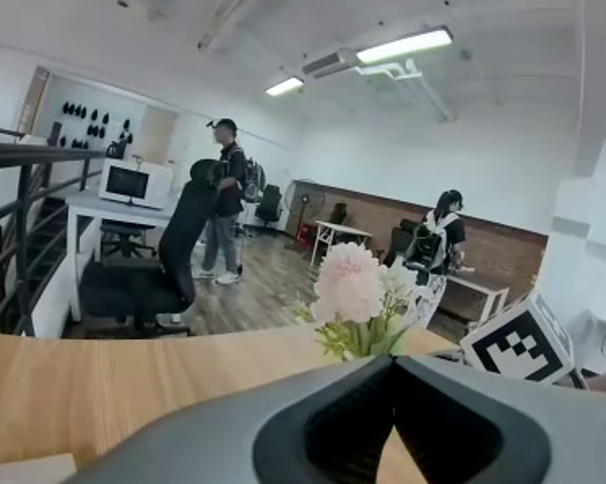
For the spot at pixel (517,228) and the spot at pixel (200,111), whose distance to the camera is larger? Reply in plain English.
It would be the spot at pixel (200,111).
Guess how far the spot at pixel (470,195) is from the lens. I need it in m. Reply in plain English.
Depth: 2.6 m.
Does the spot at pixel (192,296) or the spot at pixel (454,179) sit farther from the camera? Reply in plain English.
My answer is the spot at pixel (454,179).
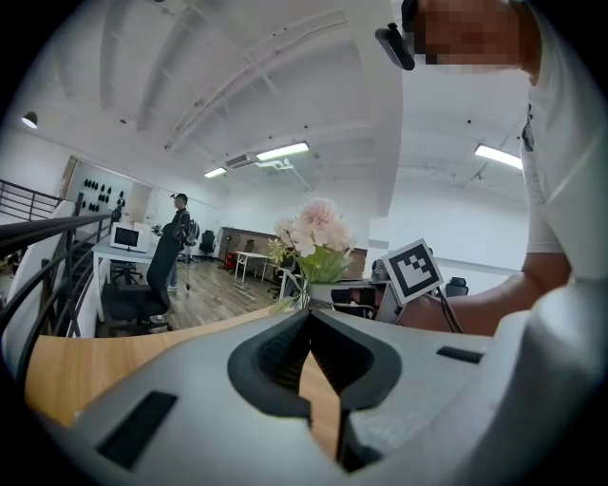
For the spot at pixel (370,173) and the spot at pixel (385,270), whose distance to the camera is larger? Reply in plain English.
It would be the spot at pixel (370,173).
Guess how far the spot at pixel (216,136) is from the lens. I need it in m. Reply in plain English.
Depth: 2.7 m.
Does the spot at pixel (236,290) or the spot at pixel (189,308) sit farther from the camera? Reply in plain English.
My answer is the spot at pixel (236,290).
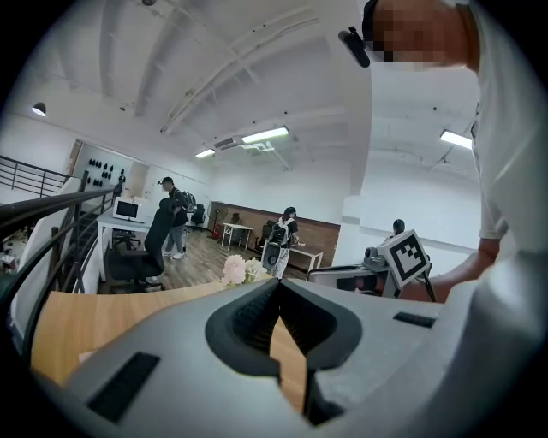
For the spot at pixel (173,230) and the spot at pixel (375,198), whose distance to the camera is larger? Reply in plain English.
It would be the spot at pixel (375,198).
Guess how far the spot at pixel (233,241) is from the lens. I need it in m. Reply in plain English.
Depth: 4.2 m.
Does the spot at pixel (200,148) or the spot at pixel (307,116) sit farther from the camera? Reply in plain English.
My answer is the spot at pixel (200,148).
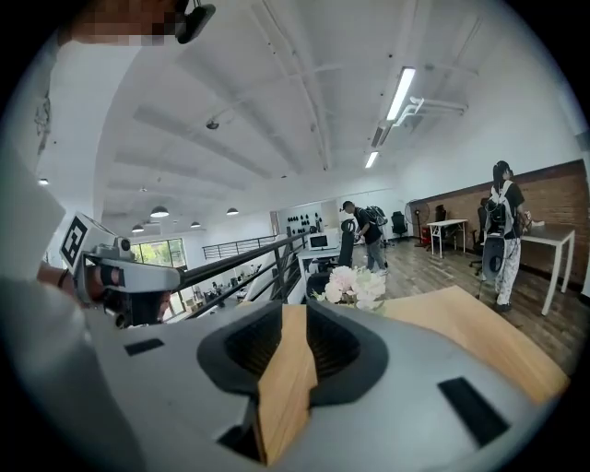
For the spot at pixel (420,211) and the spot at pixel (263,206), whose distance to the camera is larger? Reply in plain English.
It would be the spot at pixel (263,206).
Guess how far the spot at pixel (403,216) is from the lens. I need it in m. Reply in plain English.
Depth: 4.4 m.
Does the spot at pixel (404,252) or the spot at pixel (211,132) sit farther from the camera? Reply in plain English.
My answer is the spot at pixel (404,252).
